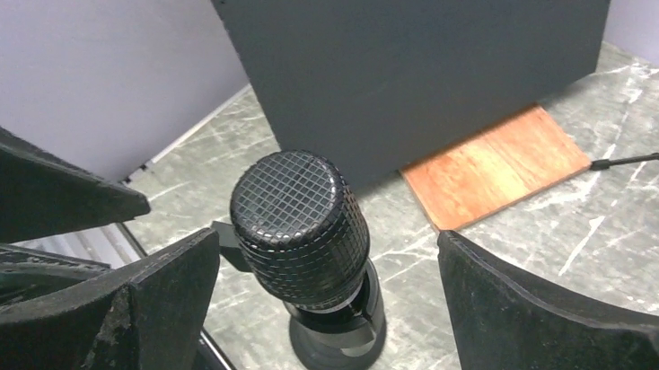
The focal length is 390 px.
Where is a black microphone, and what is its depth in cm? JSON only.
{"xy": [301, 228], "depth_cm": 11.0}
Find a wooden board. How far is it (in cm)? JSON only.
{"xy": [520, 156], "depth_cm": 50.7}
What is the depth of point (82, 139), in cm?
52.4
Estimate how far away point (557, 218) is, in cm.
47.8
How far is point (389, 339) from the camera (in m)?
0.433
